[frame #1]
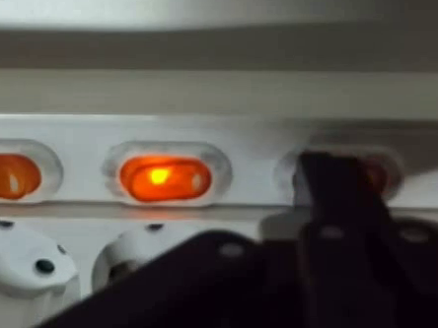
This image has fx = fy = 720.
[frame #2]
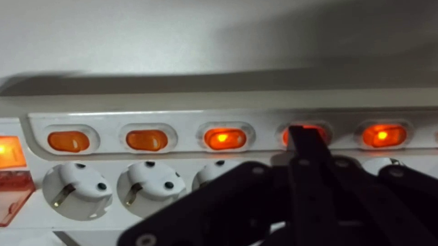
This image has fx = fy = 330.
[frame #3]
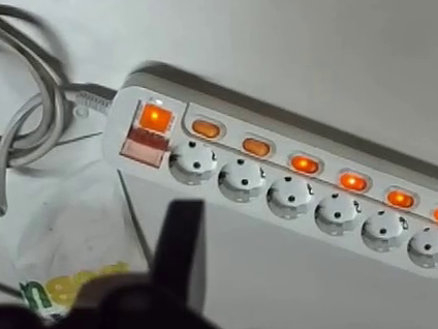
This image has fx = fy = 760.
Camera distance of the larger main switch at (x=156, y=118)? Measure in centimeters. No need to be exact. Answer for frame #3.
60

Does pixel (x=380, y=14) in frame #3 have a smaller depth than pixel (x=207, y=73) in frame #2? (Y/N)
N

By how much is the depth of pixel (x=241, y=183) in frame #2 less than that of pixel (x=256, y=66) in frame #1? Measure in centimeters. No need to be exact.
9

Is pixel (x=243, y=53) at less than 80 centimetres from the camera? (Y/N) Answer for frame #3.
Y

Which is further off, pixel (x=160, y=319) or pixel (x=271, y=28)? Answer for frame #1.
pixel (x=271, y=28)

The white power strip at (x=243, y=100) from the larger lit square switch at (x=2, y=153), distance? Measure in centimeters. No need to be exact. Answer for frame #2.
14

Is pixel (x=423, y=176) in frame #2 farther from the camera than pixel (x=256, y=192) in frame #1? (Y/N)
N

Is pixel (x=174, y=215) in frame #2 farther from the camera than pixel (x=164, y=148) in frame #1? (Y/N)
N

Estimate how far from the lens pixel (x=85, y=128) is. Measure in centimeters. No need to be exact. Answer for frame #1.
17

